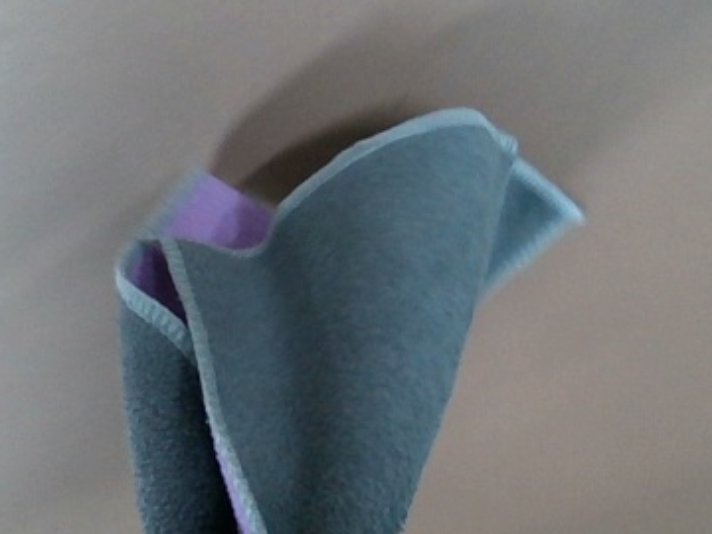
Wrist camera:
Point to the towel, then give the depth in meters. (331, 364), 0.178 m
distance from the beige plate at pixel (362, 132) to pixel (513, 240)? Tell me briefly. I don't see a beige plate.
